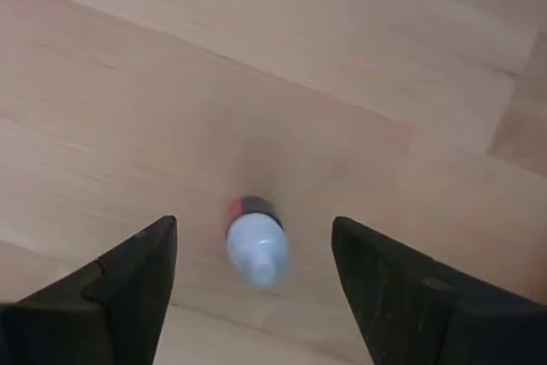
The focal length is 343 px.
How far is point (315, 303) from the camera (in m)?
0.128
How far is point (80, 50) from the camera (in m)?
0.121
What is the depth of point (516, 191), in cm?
12.1
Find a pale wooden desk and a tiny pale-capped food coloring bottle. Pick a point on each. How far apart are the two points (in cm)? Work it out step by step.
Pale wooden desk: at (51, 124), depth ≈ 12.4 cm
Tiny pale-capped food coloring bottle: at (256, 241), depth ≈ 10.9 cm
Gap across the image ≈ 8.3 cm
Depth gap = 12.4 - 10.9 = 1.5 cm
Straight-line distance = √(gap across the image² + depth gap²) = √(8.3² + 1.5²) = 8.4 cm
